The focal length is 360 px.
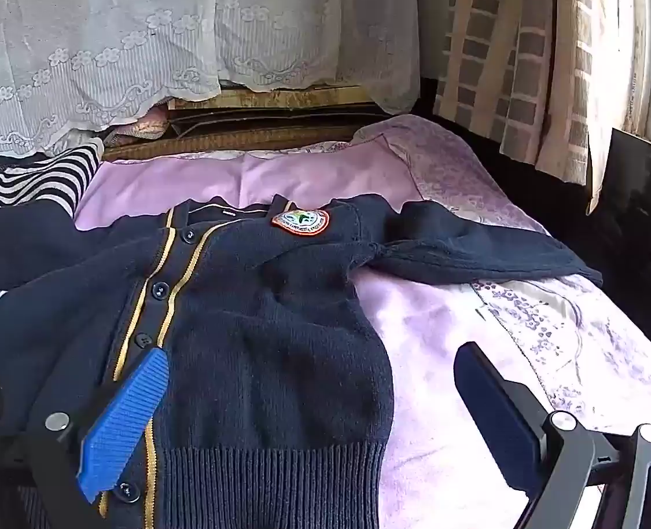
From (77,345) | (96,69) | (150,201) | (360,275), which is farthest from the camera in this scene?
(96,69)

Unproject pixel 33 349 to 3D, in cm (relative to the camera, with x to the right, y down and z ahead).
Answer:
(-22.4, 7.0, 20.0)

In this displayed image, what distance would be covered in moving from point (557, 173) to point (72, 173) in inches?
24.80

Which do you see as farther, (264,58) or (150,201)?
(264,58)

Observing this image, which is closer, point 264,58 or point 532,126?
point 532,126

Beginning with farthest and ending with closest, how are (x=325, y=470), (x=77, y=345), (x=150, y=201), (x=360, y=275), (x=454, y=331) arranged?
1. (x=150, y=201)
2. (x=360, y=275)
3. (x=454, y=331)
4. (x=77, y=345)
5. (x=325, y=470)

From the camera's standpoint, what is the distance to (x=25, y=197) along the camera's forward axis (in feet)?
1.15

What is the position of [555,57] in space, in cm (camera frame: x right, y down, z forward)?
(27.4, -23.7, 30.1)

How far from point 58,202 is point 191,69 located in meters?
0.35

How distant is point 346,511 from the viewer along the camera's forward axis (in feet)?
0.45

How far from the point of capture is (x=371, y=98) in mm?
701

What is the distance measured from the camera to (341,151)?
1.780ft

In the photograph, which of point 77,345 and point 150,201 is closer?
point 77,345

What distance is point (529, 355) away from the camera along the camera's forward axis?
24.2 cm

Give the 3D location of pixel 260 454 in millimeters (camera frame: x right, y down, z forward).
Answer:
(-33, 100, 166)

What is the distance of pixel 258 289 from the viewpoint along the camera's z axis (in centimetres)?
28.7

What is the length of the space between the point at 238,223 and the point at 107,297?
123 millimetres

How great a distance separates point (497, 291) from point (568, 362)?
102 millimetres

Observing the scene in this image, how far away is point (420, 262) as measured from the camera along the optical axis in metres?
0.31

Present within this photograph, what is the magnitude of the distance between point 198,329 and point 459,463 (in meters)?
0.19

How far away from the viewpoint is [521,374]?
22.4 cm

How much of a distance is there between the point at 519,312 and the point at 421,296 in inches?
3.75

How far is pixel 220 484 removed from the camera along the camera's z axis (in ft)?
0.49
